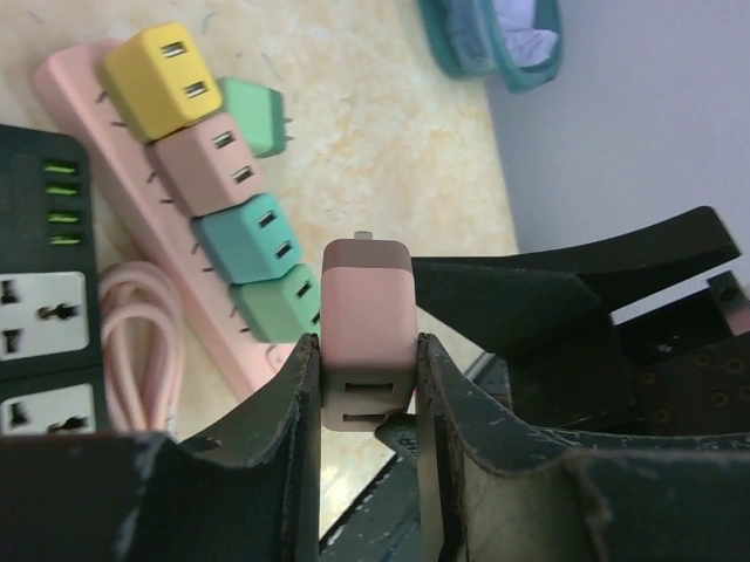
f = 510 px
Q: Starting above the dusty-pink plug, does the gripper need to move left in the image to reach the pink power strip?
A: yes
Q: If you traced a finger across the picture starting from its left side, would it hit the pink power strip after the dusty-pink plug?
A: no
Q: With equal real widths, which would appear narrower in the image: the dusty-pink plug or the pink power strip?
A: the pink power strip
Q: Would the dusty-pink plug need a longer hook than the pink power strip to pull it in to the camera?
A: no
